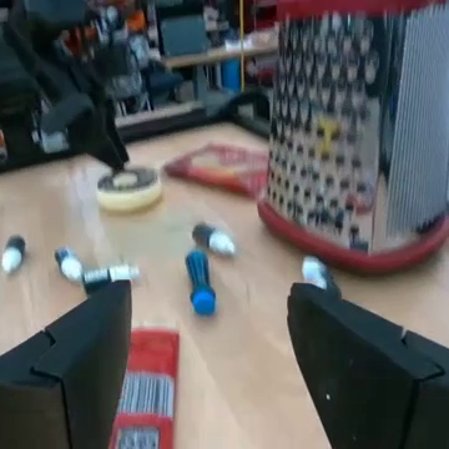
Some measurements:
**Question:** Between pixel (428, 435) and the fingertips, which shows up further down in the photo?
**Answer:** pixel (428, 435)

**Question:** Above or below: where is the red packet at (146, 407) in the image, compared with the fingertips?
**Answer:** below

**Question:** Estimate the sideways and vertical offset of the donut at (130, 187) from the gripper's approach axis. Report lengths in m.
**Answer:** 0.06 to the left / 0.07 down

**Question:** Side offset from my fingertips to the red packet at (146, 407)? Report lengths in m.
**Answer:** 0.02 to the left

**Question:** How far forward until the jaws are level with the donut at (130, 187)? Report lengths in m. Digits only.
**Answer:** 0.36

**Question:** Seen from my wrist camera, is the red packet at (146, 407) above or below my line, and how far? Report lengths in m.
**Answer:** 0.12 down

